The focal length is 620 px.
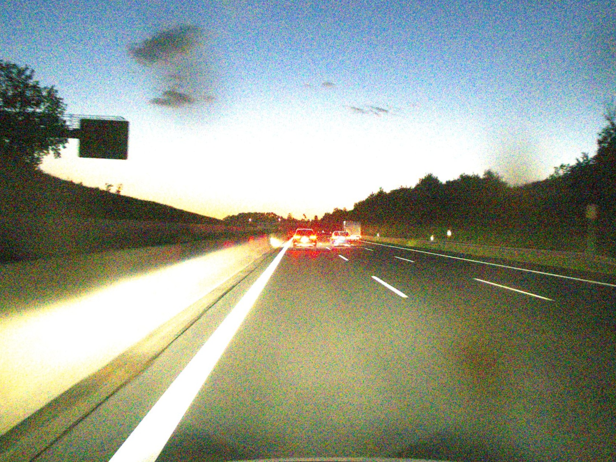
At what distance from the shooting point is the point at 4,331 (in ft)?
16.6

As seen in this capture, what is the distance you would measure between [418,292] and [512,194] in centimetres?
5979

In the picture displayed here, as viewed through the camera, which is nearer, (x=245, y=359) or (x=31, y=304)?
(x=31, y=304)

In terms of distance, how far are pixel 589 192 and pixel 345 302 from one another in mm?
43549

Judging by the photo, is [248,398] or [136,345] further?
[136,345]

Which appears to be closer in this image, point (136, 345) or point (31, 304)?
point (31, 304)

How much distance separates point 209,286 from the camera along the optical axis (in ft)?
50.0

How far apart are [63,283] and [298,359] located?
2826mm

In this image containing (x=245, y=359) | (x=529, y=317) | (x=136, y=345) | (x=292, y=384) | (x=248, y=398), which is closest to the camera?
(x=248, y=398)

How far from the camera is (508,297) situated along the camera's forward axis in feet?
48.8

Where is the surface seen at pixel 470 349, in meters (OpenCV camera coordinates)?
(2.16, 1.50, 8.23)

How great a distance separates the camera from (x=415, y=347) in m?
8.39

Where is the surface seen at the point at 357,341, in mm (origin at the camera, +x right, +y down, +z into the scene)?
(698, 1479, 8711)

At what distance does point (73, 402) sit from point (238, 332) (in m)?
3.88

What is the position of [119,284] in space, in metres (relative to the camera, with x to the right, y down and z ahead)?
(-2.51, 0.67, 8.30)

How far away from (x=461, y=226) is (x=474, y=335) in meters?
65.9

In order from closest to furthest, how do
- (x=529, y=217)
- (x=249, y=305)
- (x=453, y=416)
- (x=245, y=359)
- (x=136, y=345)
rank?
(x=453, y=416) < (x=245, y=359) < (x=136, y=345) < (x=249, y=305) < (x=529, y=217)

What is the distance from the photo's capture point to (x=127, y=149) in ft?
158

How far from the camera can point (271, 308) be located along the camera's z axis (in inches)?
484

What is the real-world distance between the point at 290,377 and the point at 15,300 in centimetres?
279

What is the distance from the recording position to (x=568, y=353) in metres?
8.02

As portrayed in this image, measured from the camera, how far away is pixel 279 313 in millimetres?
11441

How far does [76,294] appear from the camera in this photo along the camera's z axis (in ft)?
21.9
